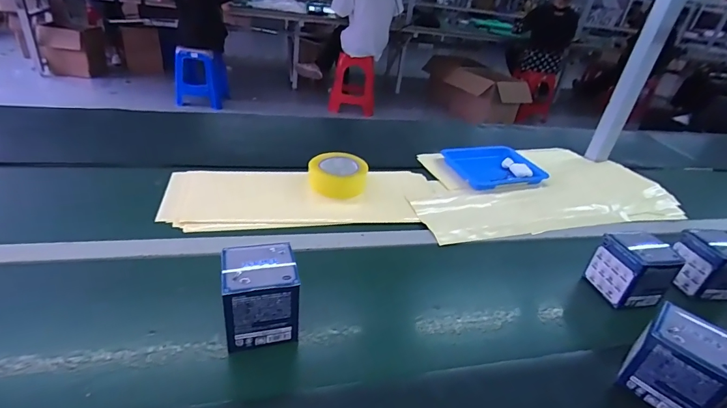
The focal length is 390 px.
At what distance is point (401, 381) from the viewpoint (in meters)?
0.453

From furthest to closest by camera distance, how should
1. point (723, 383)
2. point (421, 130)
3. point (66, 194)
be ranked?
point (421, 130) → point (66, 194) → point (723, 383)

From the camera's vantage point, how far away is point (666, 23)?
0.851 metres

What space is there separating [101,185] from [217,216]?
0.259 meters

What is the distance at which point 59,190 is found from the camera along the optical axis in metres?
0.720

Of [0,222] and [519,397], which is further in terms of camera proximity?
[0,222]

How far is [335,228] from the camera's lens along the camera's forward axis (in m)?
0.679

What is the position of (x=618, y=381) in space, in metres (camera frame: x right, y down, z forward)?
(0.312, 0.217, 0.464)

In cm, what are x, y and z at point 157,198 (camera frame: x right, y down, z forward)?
(-37.5, -1.0, 71.3)

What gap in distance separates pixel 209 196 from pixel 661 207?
3.269ft

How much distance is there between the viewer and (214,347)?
455mm

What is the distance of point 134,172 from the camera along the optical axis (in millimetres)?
812

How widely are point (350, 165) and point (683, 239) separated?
61.0 cm

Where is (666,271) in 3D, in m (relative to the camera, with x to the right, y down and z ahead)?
(0.451, 0.100, 0.565)

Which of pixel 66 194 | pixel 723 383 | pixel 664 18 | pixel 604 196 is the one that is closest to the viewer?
pixel 723 383

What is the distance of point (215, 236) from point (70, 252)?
0.194 meters

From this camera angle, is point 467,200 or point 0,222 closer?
point 0,222

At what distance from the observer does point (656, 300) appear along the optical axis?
1.947 feet

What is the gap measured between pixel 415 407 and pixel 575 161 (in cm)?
89.3

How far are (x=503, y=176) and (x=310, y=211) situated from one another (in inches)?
19.06

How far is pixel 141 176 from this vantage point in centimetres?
79.6

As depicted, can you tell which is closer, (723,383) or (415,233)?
(723,383)

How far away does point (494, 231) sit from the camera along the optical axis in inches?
29.88
